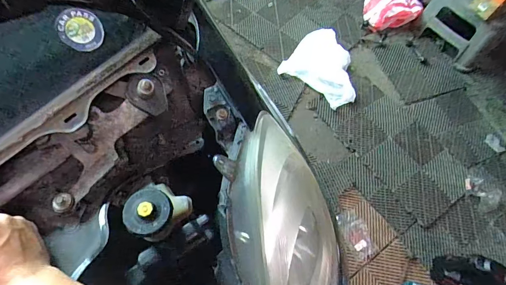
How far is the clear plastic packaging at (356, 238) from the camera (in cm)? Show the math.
Opposite edges: (344, 211), (366, 259)
Physical size ≈ 22.7 cm
Size in pixels = √((366 - 344)² + (259 - 211)²) = 53 px
Focal length ≈ 330 px
Depth = focal length × physical size / size in pixels = 330 × 22.7 / 53 = 141.3 cm
